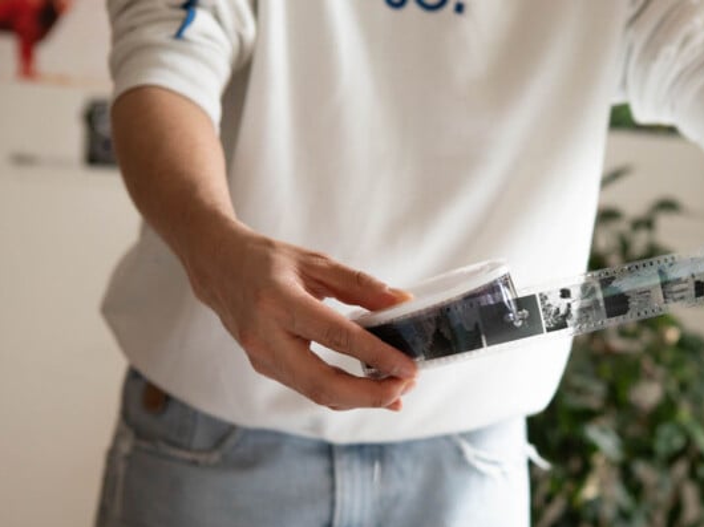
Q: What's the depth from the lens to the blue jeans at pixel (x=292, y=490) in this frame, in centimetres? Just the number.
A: 136.7
